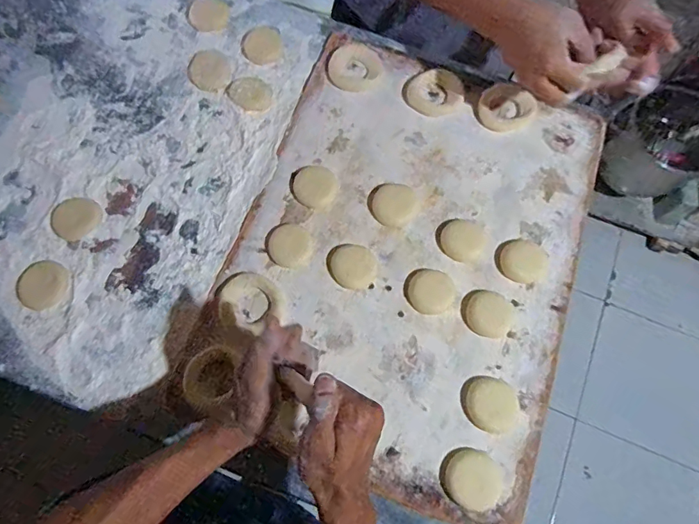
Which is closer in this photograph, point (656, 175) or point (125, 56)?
point (125, 56)

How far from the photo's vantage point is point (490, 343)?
0.559 metres

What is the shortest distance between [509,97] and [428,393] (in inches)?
16.77

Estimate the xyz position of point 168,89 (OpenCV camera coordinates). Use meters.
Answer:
(-0.258, -0.246, 0.635)

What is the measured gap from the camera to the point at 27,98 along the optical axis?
60.7cm

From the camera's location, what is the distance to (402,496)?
1.650 ft

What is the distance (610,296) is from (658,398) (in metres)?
0.368

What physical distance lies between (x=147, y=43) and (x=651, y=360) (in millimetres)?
1695

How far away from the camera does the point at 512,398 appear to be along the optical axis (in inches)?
21.02

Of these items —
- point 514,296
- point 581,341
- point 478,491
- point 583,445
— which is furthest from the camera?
point 581,341

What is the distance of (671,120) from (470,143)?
1090mm

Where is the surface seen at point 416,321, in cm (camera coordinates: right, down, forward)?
(7.8, 7.1, 56.1)

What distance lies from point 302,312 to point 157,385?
0.188 meters

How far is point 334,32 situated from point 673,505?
1.543m

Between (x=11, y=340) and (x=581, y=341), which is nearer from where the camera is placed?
(x=11, y=340)

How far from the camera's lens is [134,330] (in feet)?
1.750

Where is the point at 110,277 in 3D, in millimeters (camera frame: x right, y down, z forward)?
(-298, 19, 549)

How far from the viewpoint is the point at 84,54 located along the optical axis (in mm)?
637

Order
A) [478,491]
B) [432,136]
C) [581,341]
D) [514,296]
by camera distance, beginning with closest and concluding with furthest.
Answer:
1. [478,491]
2. [514,296]
3. [432,136]
4. [581,341]

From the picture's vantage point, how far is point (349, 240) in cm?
58.6

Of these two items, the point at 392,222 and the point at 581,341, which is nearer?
the point at 392,222

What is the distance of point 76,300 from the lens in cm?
53.3

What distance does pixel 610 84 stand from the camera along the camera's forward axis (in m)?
0.583
